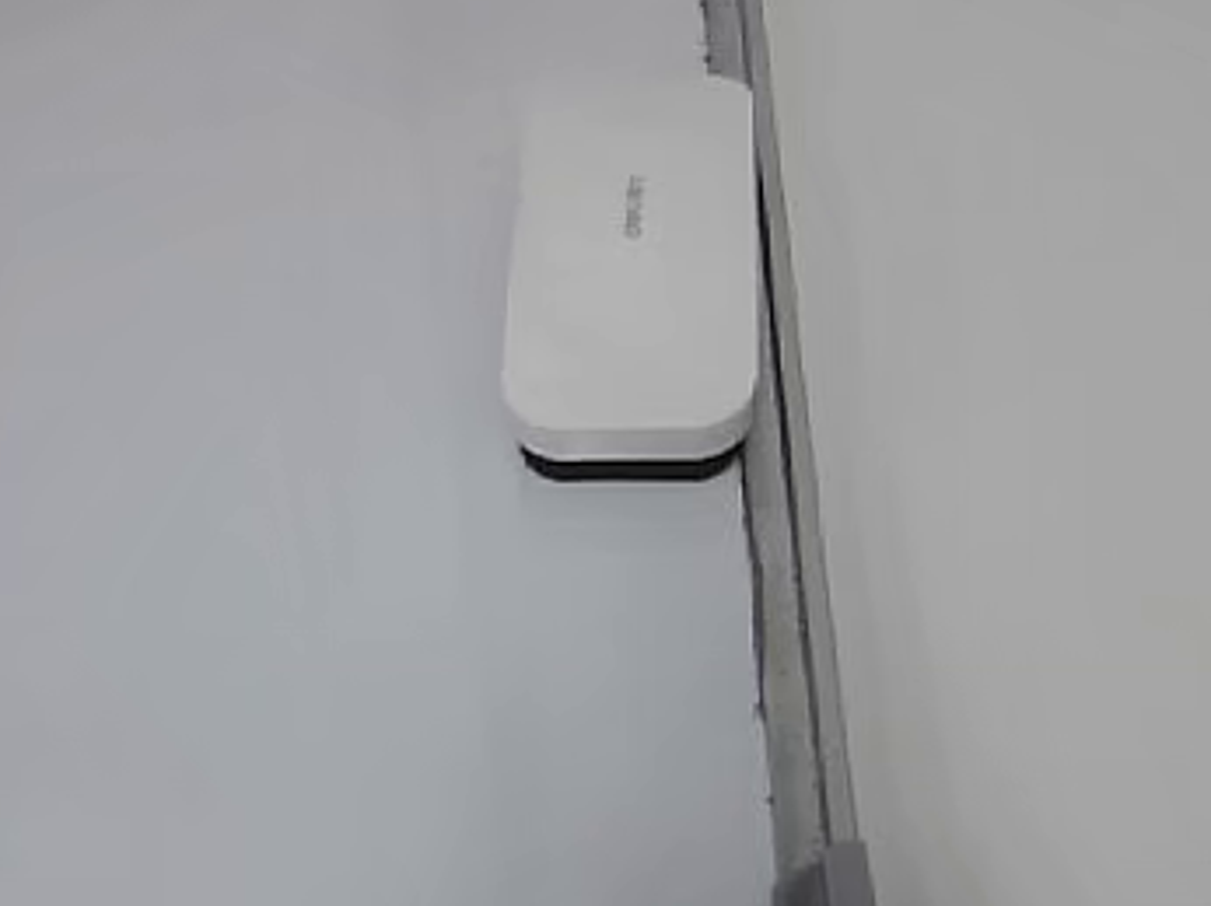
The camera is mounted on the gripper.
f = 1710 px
**Hey, how wide's the white eraser?**
About 2.4 inches

**From where this photo was taken, how far away is the white eraser?**
About 16.5 inches

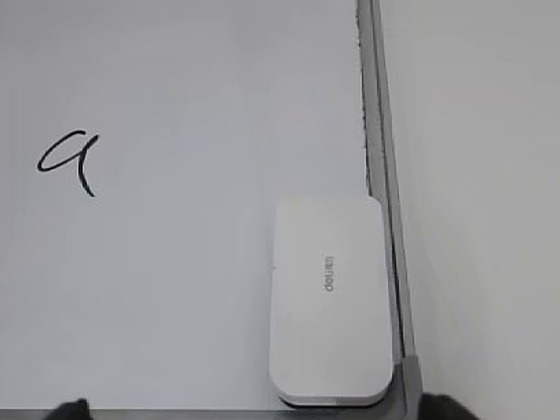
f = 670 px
**From where this photo was taken, how far away is the white eraser?**
About 13.4 inches

